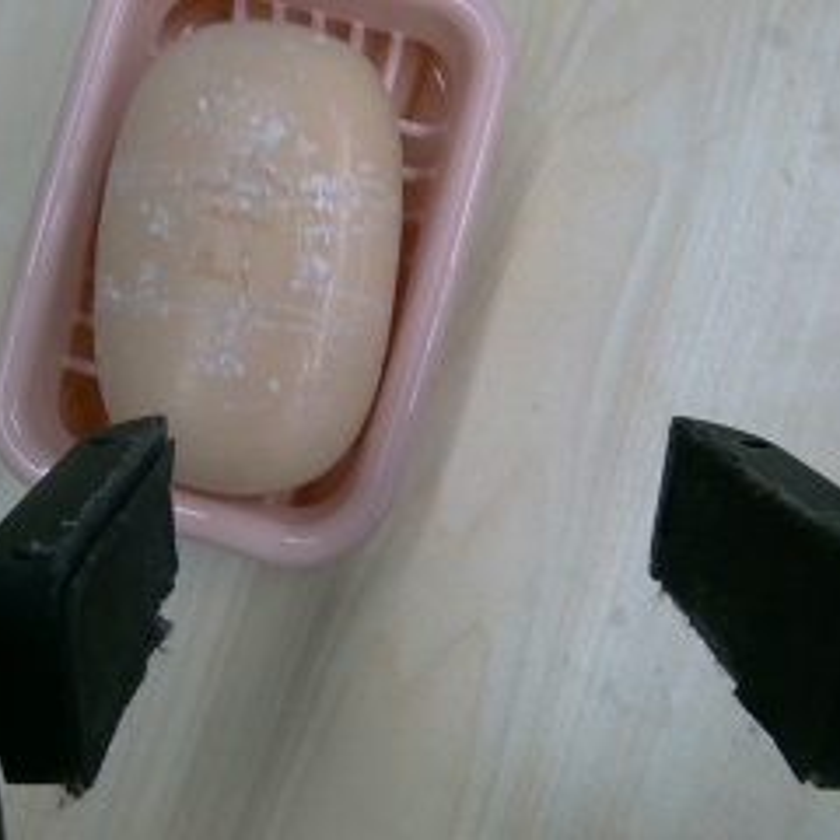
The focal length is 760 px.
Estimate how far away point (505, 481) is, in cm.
17.9
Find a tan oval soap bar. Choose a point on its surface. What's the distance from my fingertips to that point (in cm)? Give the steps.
Where the fingertips would meet: at (415, 470), depth ≈ 11.4 cm
Tan oval soap bar: at (250, 229), depth ≈ 13.6 cm
Ahead = object depth − fingertip depth = 13.6 − 11.4 = 2.2 cm
Right of the fingertips ≈ -2.8 cm
Down from the fingertips ≈ -4.2 cm
Total distance = √(ahead² + right² + down²) = √(2.2² + (-2.8)² + (-4.2)²) = 5.5 cm
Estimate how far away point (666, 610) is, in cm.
17.7
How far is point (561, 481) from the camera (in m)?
0.178
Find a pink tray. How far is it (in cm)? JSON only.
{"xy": [435, 47], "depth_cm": 15.6}
